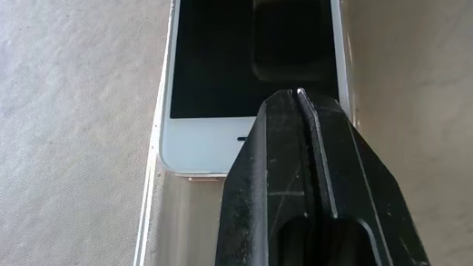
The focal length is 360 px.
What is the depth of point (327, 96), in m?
0.091
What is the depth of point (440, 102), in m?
0.105
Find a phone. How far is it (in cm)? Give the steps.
Position in the image: (255, 29)
Endpoints: (169, 23), (340, 15)
Size in the image = √((340 - 169)² + (23 - 15)²) = 171 px
Physical size ≈ 5.4 cm
Depth = focal length × physical size / size in the image = 360 × 5.4 / 171 = 11.4 cm
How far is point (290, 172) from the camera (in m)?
0.061
